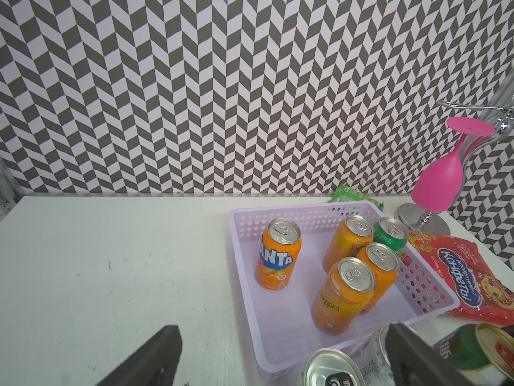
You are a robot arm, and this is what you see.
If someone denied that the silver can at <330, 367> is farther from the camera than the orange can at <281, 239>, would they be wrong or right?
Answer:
right
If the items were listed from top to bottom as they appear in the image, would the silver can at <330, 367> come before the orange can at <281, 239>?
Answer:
no
